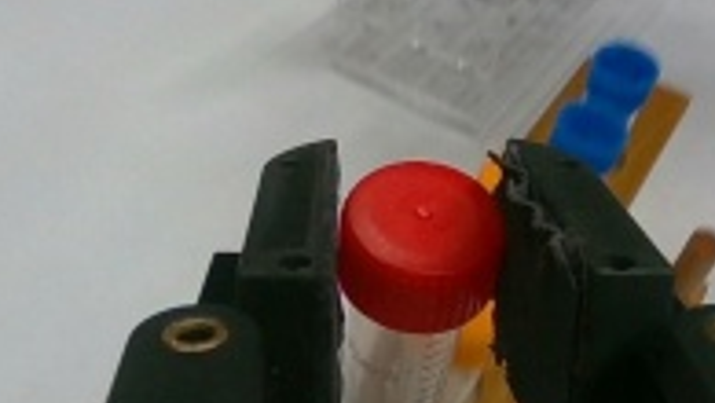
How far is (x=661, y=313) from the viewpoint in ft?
0.24

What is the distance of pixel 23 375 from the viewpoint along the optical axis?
10.31 inches

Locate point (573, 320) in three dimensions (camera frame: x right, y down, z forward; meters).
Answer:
(0.020, 0.011, 0.073)

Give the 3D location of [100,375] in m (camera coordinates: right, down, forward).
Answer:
(-0.085, 0.058, 0.264)

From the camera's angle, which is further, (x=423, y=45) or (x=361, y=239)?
(x=423, y=45)

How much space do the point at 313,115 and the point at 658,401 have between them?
29.8 cm

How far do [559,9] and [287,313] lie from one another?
15.42 inches

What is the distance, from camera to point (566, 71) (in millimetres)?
398

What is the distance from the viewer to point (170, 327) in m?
0.07

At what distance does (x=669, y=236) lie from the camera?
32.6 cm

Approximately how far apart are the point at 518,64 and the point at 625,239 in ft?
1.10

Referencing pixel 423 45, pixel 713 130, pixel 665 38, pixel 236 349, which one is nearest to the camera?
pixel 236 349

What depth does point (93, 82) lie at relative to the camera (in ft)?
1.20

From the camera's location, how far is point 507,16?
0.31 m

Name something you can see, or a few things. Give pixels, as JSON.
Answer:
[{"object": "clear red-capped tube", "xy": [416, 247]}]

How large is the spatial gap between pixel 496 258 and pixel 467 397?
8.4cm

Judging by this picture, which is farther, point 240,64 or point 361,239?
point 240,64

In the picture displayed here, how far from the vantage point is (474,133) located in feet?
1.18
